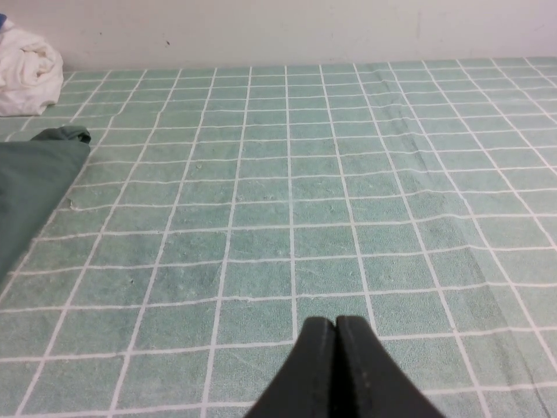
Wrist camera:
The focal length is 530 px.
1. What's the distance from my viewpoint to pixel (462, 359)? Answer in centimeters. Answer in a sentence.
The z-distance from the camera to pixel (462, 359) is 29.5 centimeters.
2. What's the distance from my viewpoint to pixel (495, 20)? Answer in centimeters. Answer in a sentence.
The z-distance from the camera to pixel (495, 20) is 71.9 centimeters.
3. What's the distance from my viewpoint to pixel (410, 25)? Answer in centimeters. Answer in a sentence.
The z-distance from the camera to pixel (410, 25) is 72.7 centimeters.
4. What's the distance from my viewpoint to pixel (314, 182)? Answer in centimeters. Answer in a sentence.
The z-distance from the camera to pixel (314, 182) is 47.8 centimeters.
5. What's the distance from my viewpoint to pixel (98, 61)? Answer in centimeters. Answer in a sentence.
The z-distance from the camera to pixel (98, 61) is 77.4 centimeters.
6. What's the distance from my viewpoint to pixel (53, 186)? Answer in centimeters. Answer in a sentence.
The z-distance from the camera to pixel (53, 186) is 44.7 centimeters.
